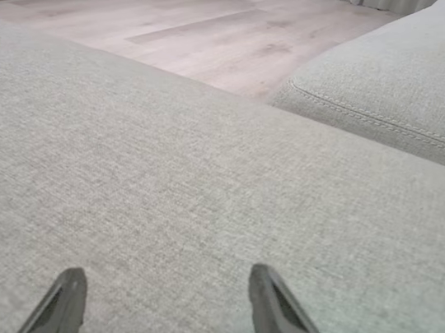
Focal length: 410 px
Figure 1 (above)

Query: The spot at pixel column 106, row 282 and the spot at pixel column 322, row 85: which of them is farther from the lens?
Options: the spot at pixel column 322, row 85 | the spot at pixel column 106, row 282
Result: the spot at pixel column 322, row 85
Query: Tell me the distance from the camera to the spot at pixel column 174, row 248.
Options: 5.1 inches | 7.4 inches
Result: 5.1 inches
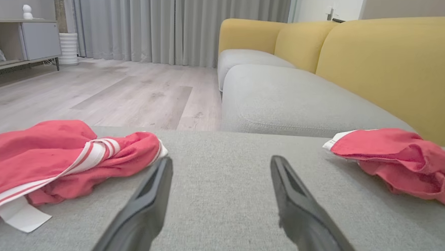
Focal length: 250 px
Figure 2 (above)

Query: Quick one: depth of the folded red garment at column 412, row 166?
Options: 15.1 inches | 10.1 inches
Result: 10.1 inches
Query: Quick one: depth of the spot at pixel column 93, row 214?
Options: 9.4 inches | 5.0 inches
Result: 9.4 inches
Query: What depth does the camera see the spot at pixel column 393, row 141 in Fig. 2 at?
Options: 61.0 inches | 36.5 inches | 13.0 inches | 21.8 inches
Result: 13.0 inches
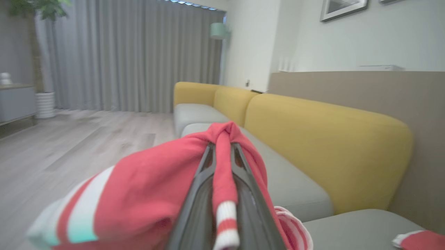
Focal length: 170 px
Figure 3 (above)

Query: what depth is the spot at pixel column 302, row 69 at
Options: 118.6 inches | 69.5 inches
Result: 69.5 inches
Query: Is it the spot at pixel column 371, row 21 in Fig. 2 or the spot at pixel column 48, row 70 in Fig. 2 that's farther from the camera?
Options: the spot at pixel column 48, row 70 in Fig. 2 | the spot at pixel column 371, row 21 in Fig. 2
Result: the spot at pixel column 48, row 70 in Fig. 2
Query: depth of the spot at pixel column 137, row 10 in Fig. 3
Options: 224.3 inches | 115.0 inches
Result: 115.0 inches
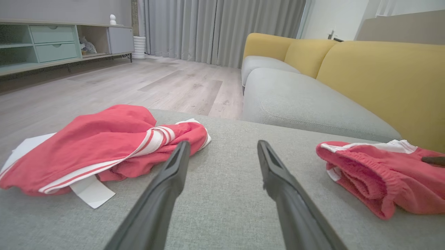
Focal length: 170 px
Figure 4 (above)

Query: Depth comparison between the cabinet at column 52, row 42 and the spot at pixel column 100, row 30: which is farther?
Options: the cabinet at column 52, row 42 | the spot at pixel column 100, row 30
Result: the spot at pixel column 100, row 30
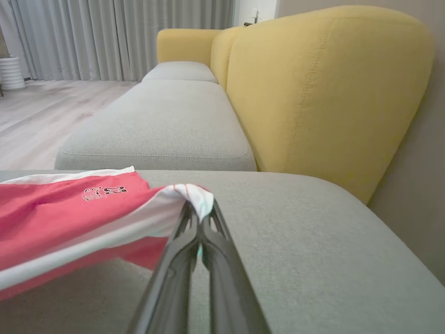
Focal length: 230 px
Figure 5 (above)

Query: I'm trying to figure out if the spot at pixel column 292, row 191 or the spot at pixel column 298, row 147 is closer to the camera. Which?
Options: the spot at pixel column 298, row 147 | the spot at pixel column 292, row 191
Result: the spot at pixel column 292, row 191
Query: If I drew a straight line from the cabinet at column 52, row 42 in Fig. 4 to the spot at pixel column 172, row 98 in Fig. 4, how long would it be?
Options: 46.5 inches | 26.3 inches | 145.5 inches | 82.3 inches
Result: 46.5 inches
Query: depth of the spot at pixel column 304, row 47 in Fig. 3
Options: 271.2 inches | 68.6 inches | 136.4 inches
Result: 68.6 inches
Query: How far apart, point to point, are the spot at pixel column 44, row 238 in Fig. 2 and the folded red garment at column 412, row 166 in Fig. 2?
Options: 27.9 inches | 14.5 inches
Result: 14.5 inches
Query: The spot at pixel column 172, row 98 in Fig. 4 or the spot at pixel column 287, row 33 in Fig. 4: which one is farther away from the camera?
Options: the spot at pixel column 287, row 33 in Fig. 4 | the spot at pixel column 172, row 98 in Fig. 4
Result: the spot at pixel column 287, row 33 in Fig. 4
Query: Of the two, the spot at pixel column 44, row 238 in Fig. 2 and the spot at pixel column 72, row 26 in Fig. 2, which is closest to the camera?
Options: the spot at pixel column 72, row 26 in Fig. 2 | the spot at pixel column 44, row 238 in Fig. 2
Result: the spot at pixel column 44, row 238 in Fig. 2
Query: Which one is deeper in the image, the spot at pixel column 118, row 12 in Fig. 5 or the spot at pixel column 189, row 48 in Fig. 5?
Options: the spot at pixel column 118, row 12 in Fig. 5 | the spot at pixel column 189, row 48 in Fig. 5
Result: the spot at pixel column 118, row 12 in Fig. 5
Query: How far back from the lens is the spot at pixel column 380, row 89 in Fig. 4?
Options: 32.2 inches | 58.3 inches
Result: 32.2 inches
